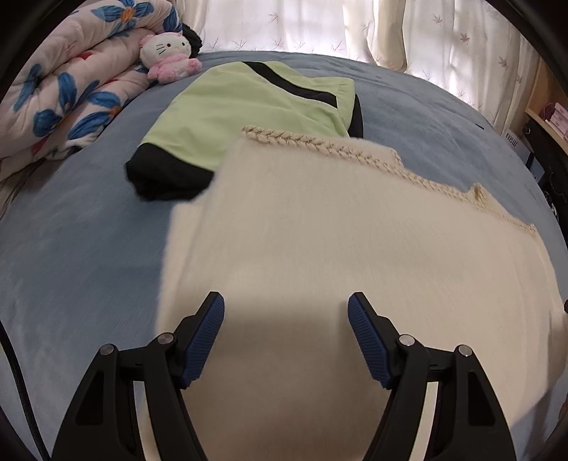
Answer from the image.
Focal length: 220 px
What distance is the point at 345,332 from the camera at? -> 118 millimeters
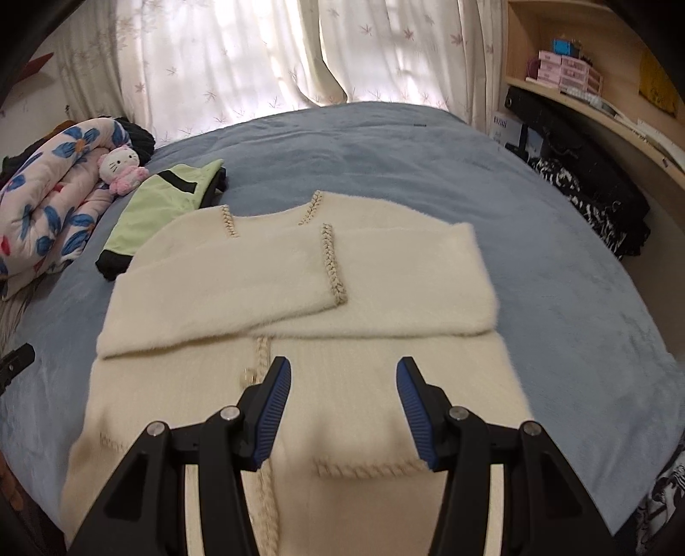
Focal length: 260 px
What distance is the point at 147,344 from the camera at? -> 251 millimeters
